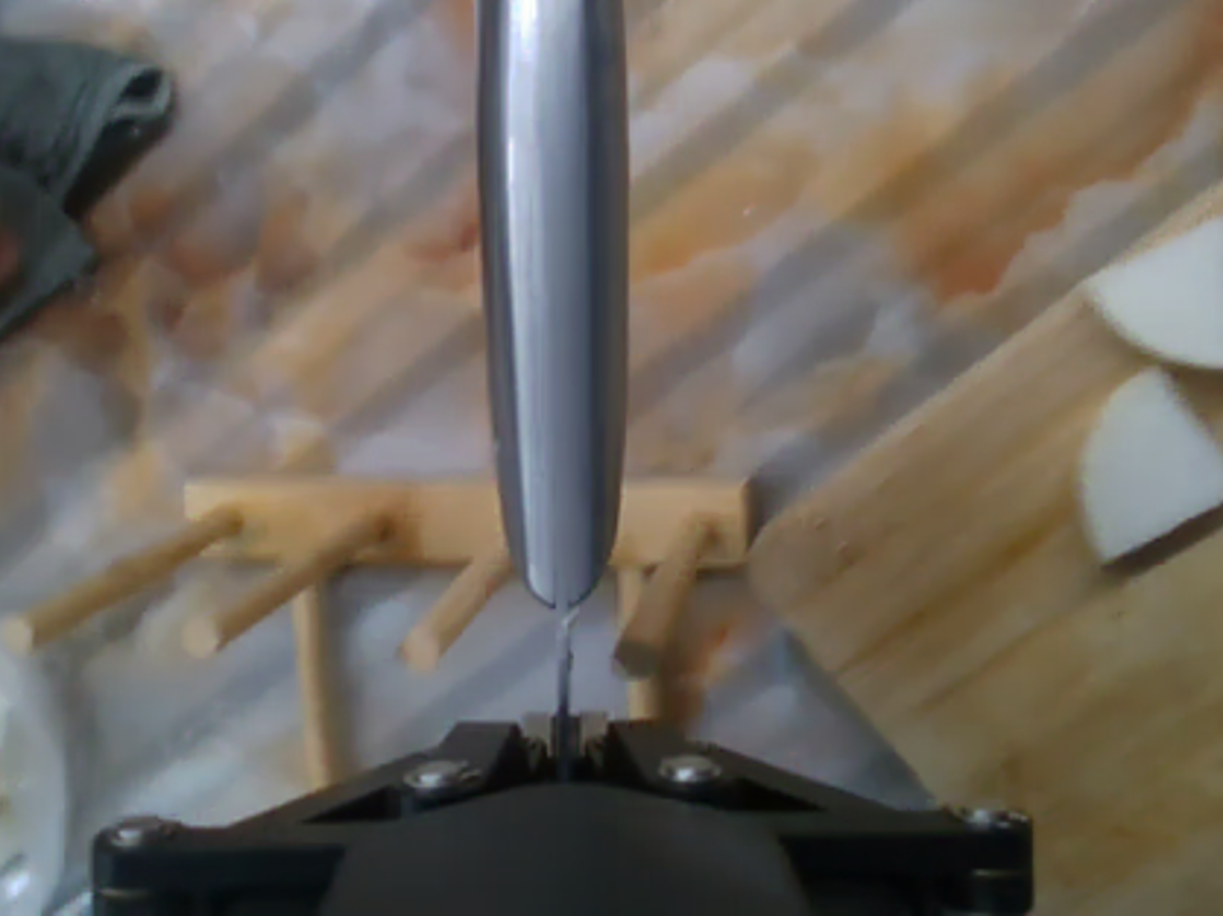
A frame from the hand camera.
When you look at this picture and think about how far things are from the camera, which would you say is nearer, the grey cloth near (42, 112) or the white radish near (1160, 478)?
white radish
How wide does the hand have to open to take the white radish near (1160, 478) (centimeters)?
2.9
